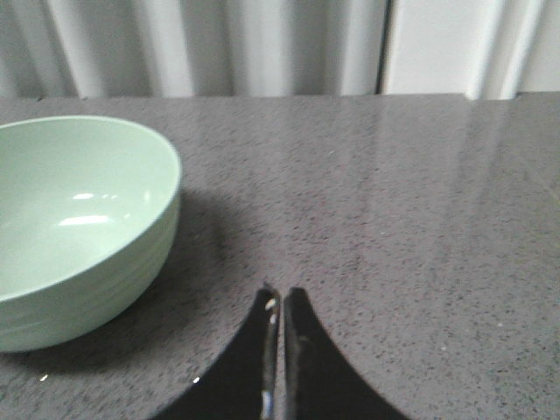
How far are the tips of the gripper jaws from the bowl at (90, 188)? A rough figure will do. 31 cm
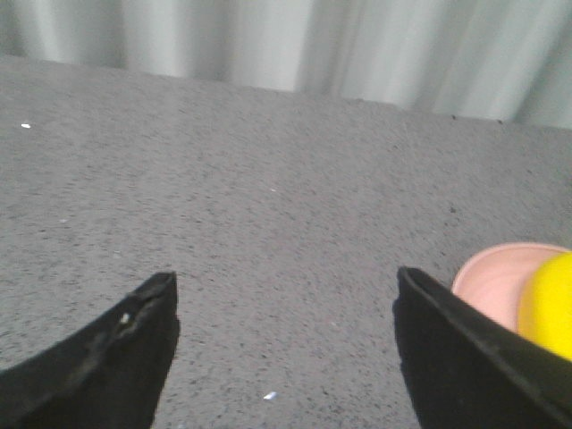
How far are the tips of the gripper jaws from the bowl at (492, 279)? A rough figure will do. 30 cm
